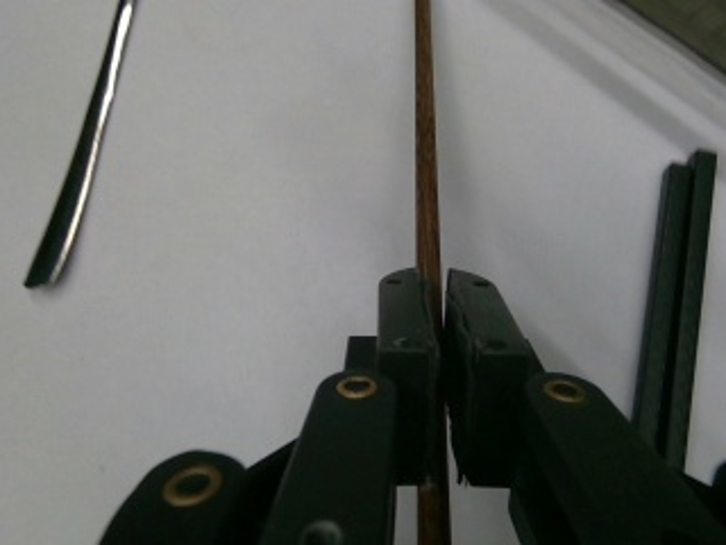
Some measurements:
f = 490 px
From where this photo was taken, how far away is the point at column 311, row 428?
6.2 cm
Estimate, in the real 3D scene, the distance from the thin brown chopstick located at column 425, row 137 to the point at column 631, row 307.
7.5 cm
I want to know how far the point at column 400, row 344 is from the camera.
7.6 cm
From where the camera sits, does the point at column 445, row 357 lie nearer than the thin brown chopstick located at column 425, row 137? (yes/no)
yes
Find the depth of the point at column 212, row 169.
15.5 cm
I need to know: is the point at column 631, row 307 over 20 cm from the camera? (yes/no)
no
